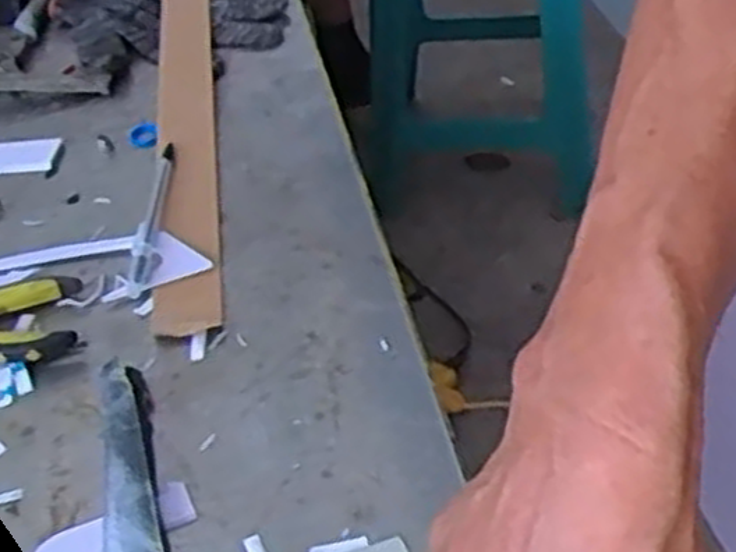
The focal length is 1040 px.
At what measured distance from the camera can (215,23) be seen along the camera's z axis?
80.8 centimetres

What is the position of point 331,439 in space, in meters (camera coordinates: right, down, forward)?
(-0.018, 0.078, 0.498)

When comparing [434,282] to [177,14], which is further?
[434,282]

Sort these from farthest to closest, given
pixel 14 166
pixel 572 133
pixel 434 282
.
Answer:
pixel 572 133, pixel 434 282, pixel 14 166

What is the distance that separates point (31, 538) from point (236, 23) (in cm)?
46.9

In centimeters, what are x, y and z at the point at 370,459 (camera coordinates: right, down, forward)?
(0.1, 8.5, 48.7)

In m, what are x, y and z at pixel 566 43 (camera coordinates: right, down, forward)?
(0.332, -0.390, 1.764)

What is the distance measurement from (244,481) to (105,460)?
0.070m

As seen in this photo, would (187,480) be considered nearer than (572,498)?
No

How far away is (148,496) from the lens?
18.25 inches

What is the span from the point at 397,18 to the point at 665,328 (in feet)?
5.160

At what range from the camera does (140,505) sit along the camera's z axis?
1.506 feet

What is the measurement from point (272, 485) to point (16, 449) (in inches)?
5.26

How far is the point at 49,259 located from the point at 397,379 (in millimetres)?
229

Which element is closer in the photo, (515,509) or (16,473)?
(515,509)

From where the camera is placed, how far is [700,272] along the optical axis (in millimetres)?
278

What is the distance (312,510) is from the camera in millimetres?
469

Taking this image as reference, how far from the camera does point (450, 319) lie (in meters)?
1.590

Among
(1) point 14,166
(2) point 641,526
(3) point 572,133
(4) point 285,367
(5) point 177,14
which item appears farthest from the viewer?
(3) point 572,133

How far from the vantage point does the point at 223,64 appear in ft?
2.517

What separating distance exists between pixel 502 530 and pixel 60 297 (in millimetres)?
361

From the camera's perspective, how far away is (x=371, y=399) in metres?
0.514

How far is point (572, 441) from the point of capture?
27.9cm
